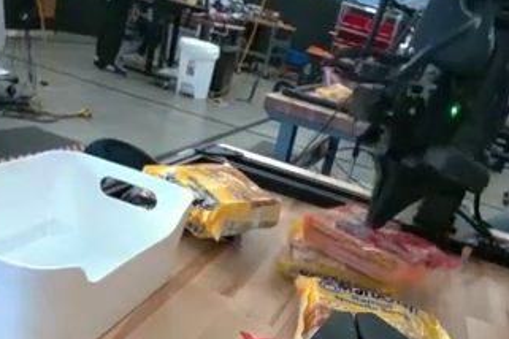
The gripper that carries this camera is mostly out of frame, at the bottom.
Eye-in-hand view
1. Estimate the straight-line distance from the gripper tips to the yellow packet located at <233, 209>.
42.3 cm.
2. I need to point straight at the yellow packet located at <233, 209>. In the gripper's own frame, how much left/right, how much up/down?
9.1 cm to the left and 8.5 cm down.
